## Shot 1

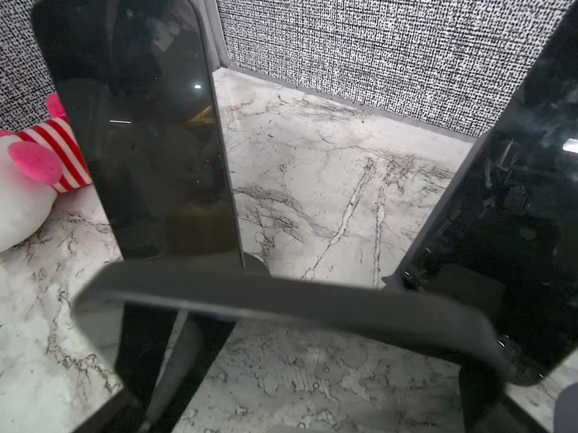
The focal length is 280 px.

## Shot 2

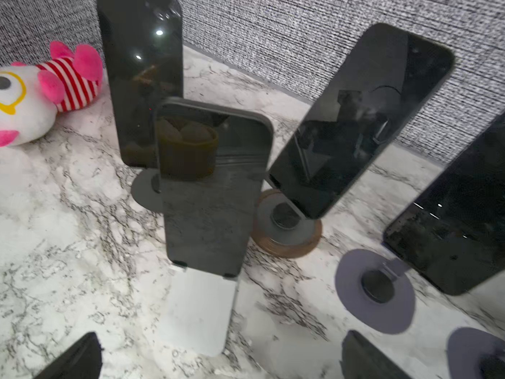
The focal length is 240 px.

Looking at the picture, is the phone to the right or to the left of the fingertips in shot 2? right
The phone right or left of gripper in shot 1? left
